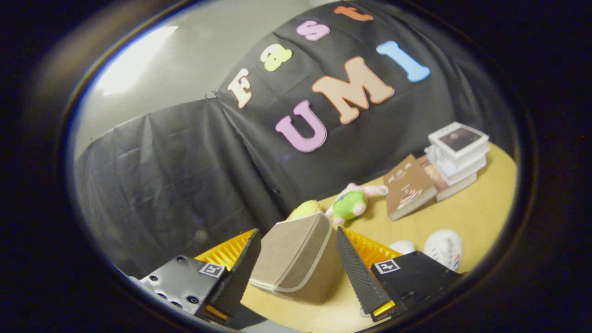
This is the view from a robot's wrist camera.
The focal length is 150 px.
How much is the distance from the spot at pixel <200, 124> to the beige fabric storage box at <296, 263>? Tell me briefly. My estimate is 128.1 cm.
Tell me the distance from the camera to the beige fabric storage box at <296, 263>. Tell me briefly. Roughly 23.6 cm.
What's the camera depth reading for the brown book at <407, 187>? Tell me briefly. It's 38.9 cm away.
